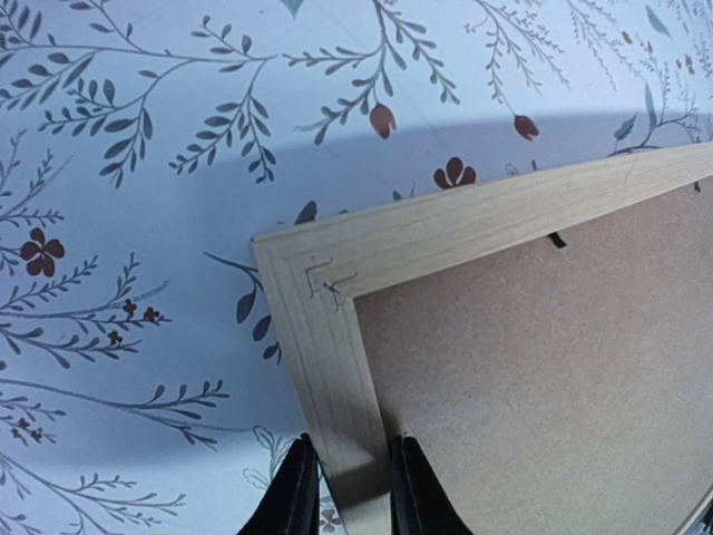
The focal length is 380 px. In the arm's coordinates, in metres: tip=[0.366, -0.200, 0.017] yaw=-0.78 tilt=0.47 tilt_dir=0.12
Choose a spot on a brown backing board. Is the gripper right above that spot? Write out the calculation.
Brown backing board: pixel (546, 370)
Spot straight below the gripper: (354, 454)
Error right in the image ≈ 0.070 m
Error up in the image ≈ 0.013 m
Image right, in the arm's axes = (cos(yaw), sin(yaw)) = (cos(-0.78), sin(-0.78)) = (0.711, -0.703)
Image up, in the arm's axes = (-sin(yaw), cos(yaw)) = (0.703, 0.711)
Move = error right · image right + error up · image up = 0.070 · (0.711, -0.703) + 0.013 · (0.703, 0.711) = (0.059, -0.040) m
Goal = tip + move = (0.366, -0.200) + (0.059, -0.040) = (0.425, -0.240) m
Length of the move = √(0.059² + (-0.040)²) = 0.071 m
Lined up (within 0.02 m)? 0.071 ≥ 0.02, so no
